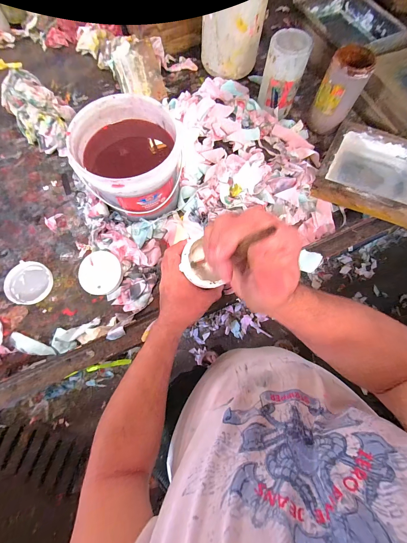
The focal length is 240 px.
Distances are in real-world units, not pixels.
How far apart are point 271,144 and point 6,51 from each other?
2.895 ft

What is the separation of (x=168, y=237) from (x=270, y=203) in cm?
25.5

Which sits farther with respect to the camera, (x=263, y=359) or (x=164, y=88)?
(x=164, y=88)

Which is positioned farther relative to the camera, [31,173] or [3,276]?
[31,173]

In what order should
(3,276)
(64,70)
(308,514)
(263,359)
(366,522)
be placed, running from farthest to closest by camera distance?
(64,70) > (3,276) > (263,359) > (308,514) > (366,522)

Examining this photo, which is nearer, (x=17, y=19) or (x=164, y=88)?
(x=164, y=88)

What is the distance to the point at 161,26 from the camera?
69.2cm

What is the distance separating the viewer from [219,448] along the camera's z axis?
0.272m

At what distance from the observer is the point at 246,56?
67.7 centimetres

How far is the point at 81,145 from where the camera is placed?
476mm

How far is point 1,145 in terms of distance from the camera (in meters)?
0.651

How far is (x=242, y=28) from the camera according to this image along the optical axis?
1.994 feet

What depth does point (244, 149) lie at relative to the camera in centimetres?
62.3

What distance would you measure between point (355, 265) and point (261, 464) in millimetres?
1558

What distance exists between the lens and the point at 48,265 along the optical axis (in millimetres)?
549

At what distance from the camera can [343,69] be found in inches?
21.28

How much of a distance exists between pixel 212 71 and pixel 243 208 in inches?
18.28

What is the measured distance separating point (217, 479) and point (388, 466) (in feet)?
0.500

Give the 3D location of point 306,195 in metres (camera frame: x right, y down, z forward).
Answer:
(0.250, -0.184, 0.592)

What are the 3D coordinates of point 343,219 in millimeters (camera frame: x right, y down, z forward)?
(352, -129, 612)

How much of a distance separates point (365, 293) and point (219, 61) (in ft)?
4.773

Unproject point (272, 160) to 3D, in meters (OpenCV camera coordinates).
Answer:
(0.175, -0.279, 0.618)

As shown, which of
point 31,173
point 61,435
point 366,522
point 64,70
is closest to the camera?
point 366,522
